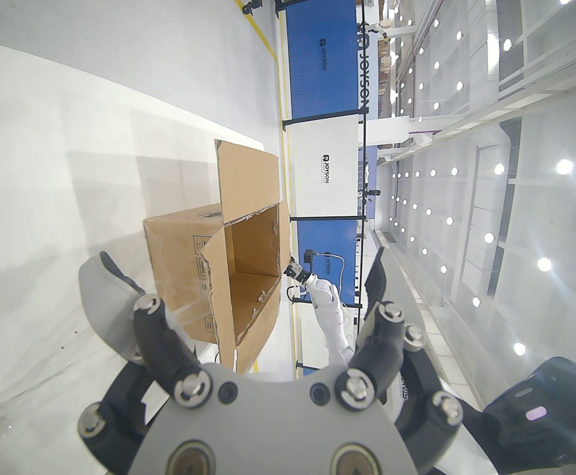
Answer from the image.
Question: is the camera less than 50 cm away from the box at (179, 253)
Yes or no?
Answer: Yes

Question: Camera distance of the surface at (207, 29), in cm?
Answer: Roughly 146.2 cm.

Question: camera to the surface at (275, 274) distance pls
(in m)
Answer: Somewhere near 0.661 m.

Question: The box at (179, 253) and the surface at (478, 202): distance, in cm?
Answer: approx 632.5 cm

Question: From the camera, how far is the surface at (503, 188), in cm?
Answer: I'd estimate 393.1 cm.

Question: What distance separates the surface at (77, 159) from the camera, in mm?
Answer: The surface at (77, 159) sits about 268 mm away.

